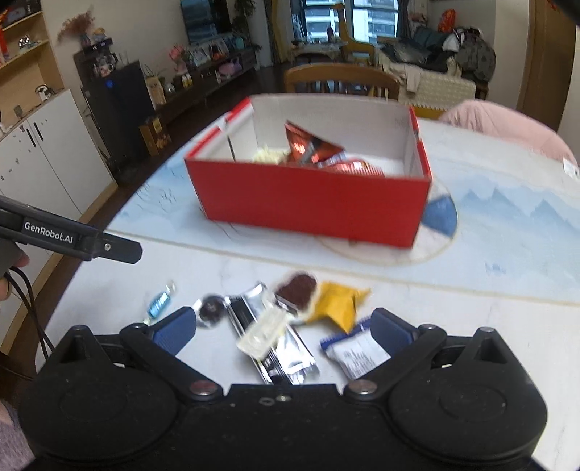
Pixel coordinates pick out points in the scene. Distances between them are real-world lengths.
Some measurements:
The segment joining point [203, 70] and point [148, 220] has a length of 320.7 cm.
The depth of point [203, 70] is 268.1 cm.
A straight line from point [66, 207] to point [155, 98] would be 135.8 cm long.
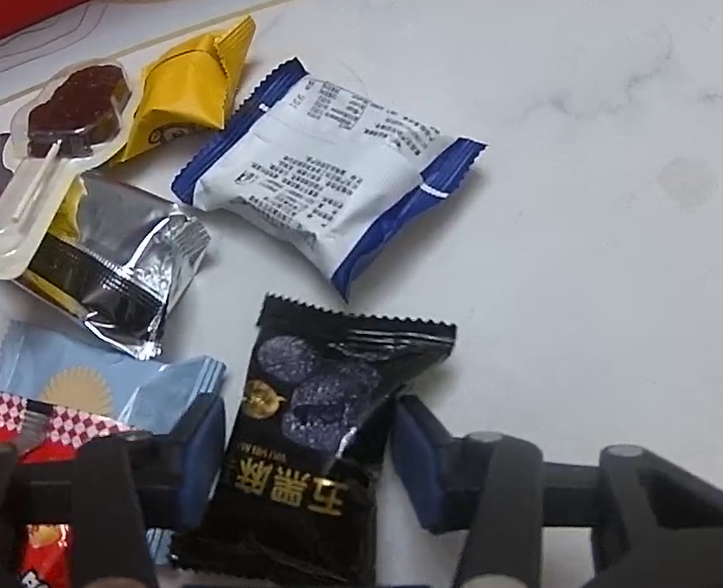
The segment joining point [590, 180] and point [633, 476] has a length of 12.9 cm.
The depth of point [123, 416] is 16.6 cm.
A straight line from point [108, 451] to point [123, 416] would be 8.4 cm long.
